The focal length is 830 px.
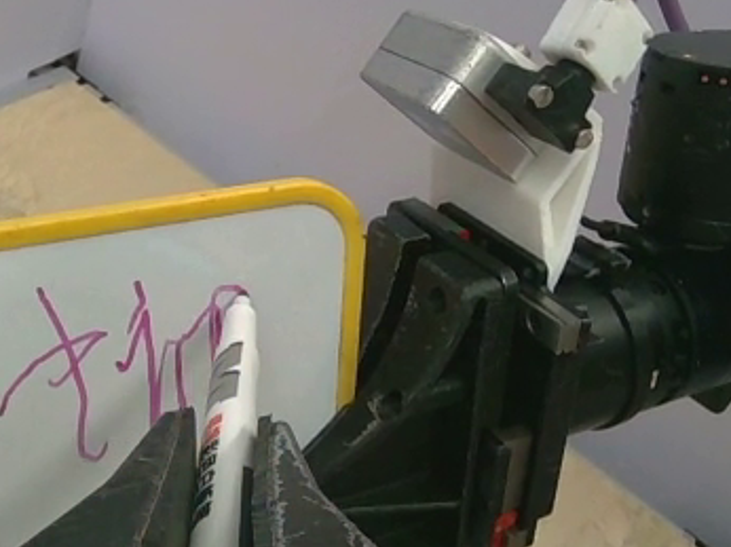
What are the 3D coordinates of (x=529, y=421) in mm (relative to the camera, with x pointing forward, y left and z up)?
(237, -45, -42)

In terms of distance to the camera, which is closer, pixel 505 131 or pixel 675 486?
pixel 505 131

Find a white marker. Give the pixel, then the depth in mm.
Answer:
[216, 431], 142 mm

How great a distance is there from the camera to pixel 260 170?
707 mm

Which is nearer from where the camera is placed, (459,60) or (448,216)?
(459,60)

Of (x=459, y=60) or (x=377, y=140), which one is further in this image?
(x=377, y=140)

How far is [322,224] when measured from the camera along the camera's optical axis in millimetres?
212

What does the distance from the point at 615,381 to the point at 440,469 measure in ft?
0.20

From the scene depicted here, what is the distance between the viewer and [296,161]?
686 millimetres

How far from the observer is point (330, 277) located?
0.22m

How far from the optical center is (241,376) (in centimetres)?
16.2

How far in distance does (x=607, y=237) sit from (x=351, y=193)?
413mm

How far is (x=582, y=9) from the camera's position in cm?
20.2

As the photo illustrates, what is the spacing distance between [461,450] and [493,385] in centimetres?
2.3

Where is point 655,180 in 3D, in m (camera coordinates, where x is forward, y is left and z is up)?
(0.268, -0.089, 0.029)

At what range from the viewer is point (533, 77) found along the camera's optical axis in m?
0.20

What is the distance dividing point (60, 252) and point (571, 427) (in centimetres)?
16.1

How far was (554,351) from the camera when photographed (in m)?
0.22
